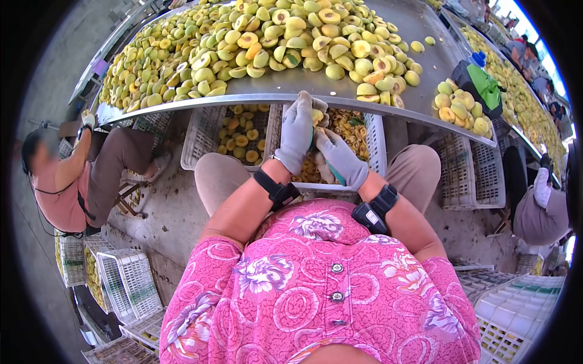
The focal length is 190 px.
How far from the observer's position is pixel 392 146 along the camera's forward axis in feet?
2.824

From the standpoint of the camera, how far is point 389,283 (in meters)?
0.173

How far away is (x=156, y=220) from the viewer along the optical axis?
0.908 metres

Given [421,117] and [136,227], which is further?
[136,227]

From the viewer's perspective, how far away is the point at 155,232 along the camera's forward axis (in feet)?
2.947

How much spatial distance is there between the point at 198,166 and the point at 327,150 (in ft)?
1.214

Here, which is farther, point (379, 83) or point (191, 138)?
point (191, 138)

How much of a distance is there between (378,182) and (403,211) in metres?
0.073

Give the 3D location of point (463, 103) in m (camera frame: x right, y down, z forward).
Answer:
(0.574, -0.285, 0.397)

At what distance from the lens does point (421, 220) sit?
0.927ft

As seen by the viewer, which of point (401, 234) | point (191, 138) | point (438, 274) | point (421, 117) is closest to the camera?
point (438, 274)

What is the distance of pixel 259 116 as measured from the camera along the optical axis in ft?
3.156

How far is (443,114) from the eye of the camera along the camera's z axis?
1.411 feet

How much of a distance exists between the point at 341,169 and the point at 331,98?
0.695 ft

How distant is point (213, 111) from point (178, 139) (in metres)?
0.377

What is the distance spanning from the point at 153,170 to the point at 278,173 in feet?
3.235

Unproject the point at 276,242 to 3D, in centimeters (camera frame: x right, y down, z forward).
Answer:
(-2.8, 7.8, 24.9)

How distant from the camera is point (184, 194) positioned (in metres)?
0.936

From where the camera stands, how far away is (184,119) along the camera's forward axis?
3.421 feet

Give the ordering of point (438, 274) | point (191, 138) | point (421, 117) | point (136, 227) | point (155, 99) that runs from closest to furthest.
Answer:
point (438, 274), point (421, 117), point (155, 99), point (191, 138), point (136, 227)

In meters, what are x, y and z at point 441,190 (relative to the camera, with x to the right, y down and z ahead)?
(0.831, 0.030, 0.838)

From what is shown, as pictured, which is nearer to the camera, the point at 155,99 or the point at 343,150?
the point at 343,150

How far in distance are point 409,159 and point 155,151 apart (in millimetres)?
1322
